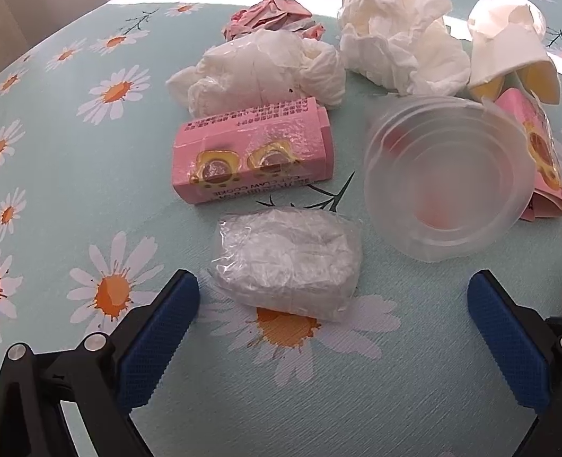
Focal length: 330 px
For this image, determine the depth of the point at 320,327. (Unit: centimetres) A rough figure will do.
about 11 centimetres
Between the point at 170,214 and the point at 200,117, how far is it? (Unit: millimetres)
about 49 millimetres
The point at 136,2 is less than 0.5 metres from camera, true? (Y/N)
Y
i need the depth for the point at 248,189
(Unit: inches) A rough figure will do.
about 5 inches
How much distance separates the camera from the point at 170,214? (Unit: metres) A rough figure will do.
about 0.14 metres
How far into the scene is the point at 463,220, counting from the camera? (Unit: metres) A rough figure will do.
about 0.10 metres
